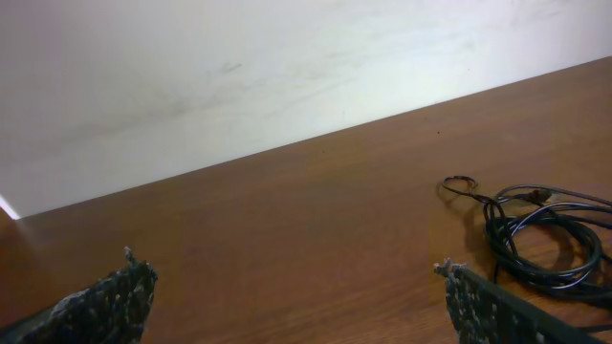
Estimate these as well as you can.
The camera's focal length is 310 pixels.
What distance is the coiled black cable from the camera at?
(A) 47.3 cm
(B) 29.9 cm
(B)
